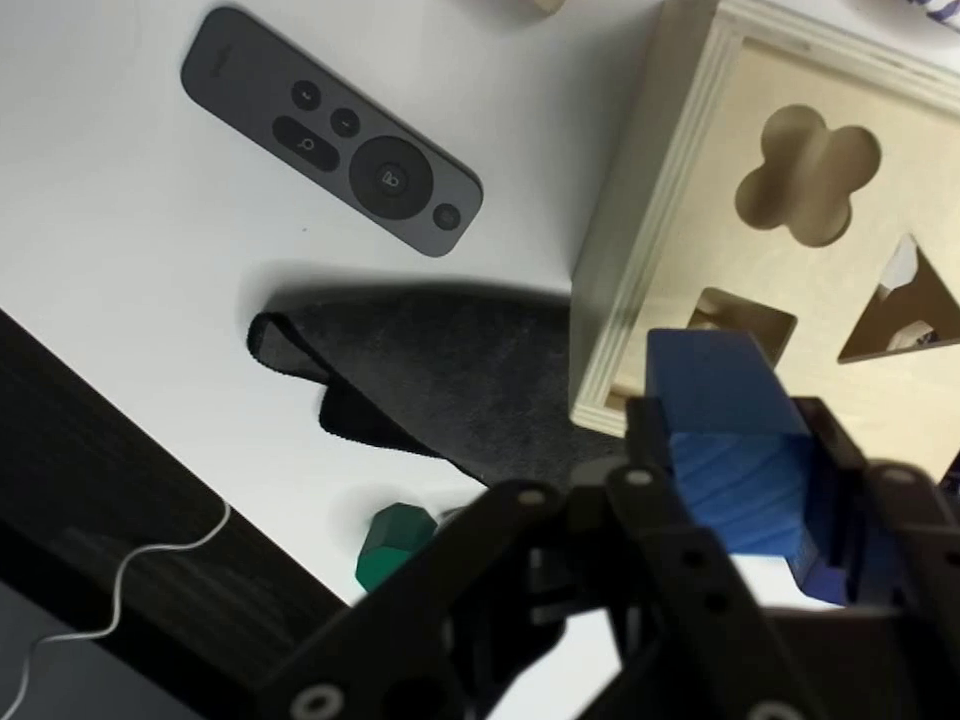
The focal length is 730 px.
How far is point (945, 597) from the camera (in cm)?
9.0
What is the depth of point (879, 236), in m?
0.237
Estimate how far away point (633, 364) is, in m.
0.248
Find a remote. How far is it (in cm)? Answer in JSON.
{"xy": [273, 93], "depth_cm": 33.1}
